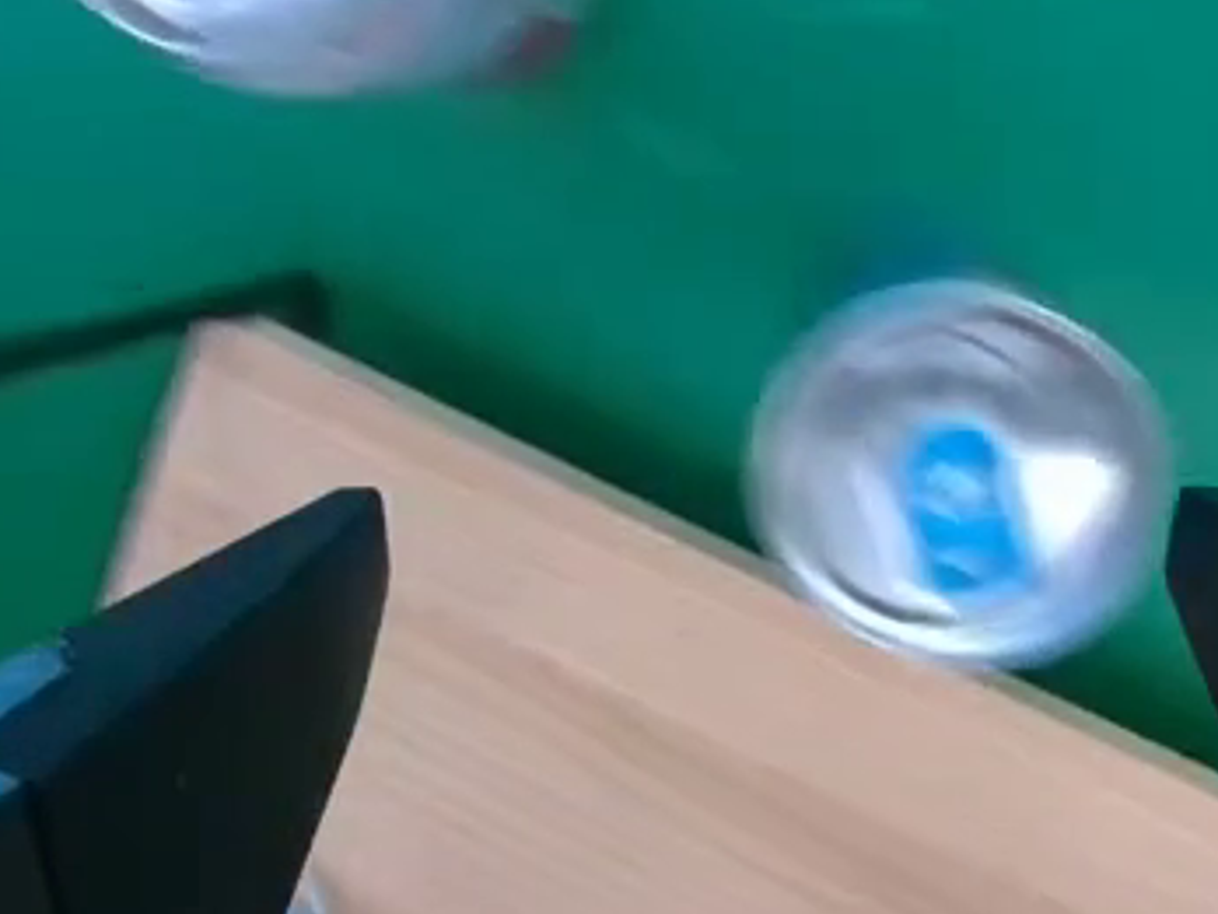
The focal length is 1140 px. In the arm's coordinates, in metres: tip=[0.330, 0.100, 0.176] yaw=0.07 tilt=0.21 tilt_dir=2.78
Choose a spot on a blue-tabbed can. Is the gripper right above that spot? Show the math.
Blue-tabbed can: at (960, 478)
Going straight down, the gripper lands at: (844, 416)
Error right in the image ≈ 0.015 m
Error up in the image ≈ -0.008 m
Image right, in the arm's axes = (cos(yaw), sin(yaw)) = (cos(0.07), sin(0.07)) = (0.998, 0.070)
Image up, in the arm's axes = (-sin(yaw), cos(yaw)) = (-0.070, 0.998)
Move = error right · image right + error up · image up = 0.015 · (0.998, 0.070) + (-0.008) · (-0.070, 0.998) = (0.016, -0.007) m
New position = tip + move = (0.330, 0.100) + (0.016, -0.007) = (0.346, 0.093) m
Distance to move = √(0.016² + (-0.007)²) = 0.017 m
Lined up (within 0.02 m)? 0.017 < 0.02, so yes
